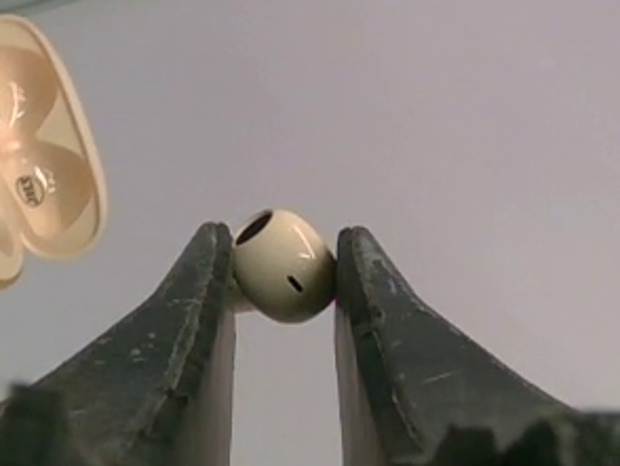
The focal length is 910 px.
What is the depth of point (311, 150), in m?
0.84
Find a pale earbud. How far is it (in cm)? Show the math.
Position in the image: (283, 262)
Opposite edges: (251, 220), (314, 315)
Size in the image = √((314 − 251)² + (315 − 220)²) = 114 px
Physical size ≈ 1.8 cm
Depth = focal length × physical size ÷ size in the image = 910 × 1.8 ÷ 114 = 14.4 cm
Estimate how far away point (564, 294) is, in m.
0.75
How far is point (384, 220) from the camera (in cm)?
80.3
